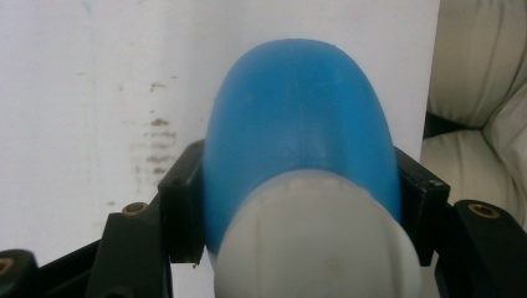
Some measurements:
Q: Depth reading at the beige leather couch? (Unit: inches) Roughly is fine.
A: Estimated at 14 inches.
